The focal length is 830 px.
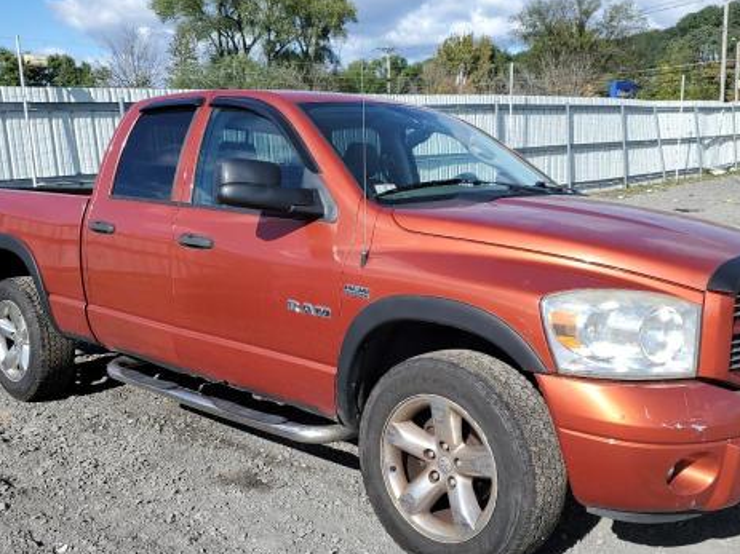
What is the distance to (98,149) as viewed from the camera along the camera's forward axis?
12224 millimetres

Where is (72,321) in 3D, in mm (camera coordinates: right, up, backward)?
(-1769, -267, -4917)

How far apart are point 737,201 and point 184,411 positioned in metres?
16.6

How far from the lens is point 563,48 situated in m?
66.4

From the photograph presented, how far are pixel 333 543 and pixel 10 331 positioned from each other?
308 centimetres

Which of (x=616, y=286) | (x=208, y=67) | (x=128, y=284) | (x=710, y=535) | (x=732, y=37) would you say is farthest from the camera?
(x=732, y=37)

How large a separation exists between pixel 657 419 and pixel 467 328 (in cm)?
71

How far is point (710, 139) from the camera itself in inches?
1103

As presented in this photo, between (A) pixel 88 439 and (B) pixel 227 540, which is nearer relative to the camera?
(B) pixel 227 540

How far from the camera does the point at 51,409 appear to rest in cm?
528

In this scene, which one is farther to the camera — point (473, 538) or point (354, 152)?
point (354, 152)

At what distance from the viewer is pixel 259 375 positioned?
381 centimetres

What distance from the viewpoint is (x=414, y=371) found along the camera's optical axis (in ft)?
10.2

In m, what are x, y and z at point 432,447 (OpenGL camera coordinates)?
(0.24, -0.65, -3.13)

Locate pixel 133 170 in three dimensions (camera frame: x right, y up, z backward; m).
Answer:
(-1.31, 0.59, -4.63)

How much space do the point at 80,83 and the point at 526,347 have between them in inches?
1661

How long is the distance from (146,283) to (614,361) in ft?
8.38

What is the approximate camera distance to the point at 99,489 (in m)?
4.05

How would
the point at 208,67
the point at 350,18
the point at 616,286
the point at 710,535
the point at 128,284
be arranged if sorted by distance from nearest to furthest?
the point at 616,286 → the point at 710,535 → the point at 128,284 → the point at 208,67 → the point at 350,18

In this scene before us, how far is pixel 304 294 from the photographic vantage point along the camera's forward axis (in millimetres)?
3526

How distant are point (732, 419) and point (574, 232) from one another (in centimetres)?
85

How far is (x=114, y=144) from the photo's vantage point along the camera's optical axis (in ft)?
15.8

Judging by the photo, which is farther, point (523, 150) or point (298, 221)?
point (523, 150)
